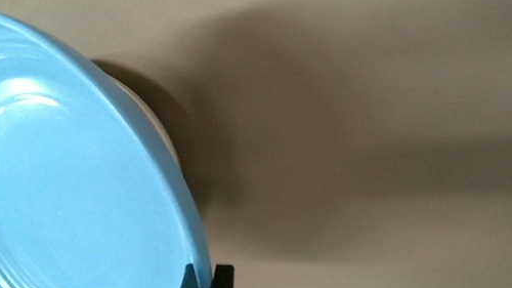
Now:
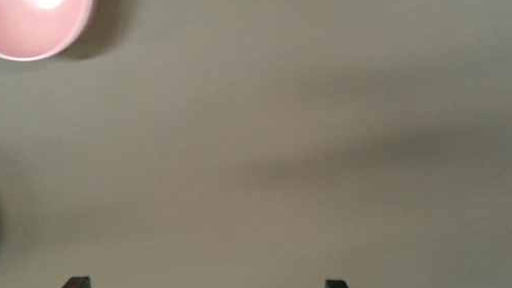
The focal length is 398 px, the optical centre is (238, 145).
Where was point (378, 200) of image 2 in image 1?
out of view
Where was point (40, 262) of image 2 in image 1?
[255, 244]
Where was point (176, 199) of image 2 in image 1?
[489, 188]
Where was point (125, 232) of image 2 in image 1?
[385, 225]
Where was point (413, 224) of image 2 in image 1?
out of view
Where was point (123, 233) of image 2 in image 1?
[382, 226]
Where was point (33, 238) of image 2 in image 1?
[249, 212]
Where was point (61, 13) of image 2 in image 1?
out of view
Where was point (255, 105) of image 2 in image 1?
out of view
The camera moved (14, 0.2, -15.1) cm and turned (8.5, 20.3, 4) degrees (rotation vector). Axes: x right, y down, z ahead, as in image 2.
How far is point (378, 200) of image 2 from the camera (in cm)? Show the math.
Match in image 1: out of view, so can't triangulate
Estimated depth ≈ 44.0 cm
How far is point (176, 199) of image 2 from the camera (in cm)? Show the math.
Match in image 1: (489, 188)
Lens distortion: small
Without the rotation = (489, 188) rotated by (-8.5, -20.3, -4) degrees = (329, 228)
Parallax in x = 329 - 176 = 153 px
Pixels from centre = 329 - 238 = 91 px
Depth = (focal length × move right - pixels from centre × move ahead) / parallax = (398 × 14 - 91 × (-15.1)) / 153 = (5572 - (-1374.1)) / 153 = 6946.1 / 153 = 45.4 cm
